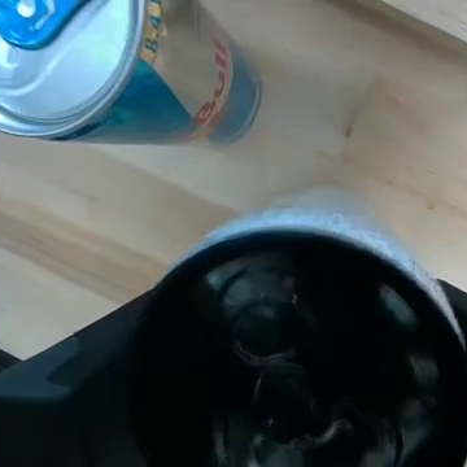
Input: From fingertips to the slim can at (84,70), what's the distance in inches? Return JSON.
Output: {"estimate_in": 2.9}
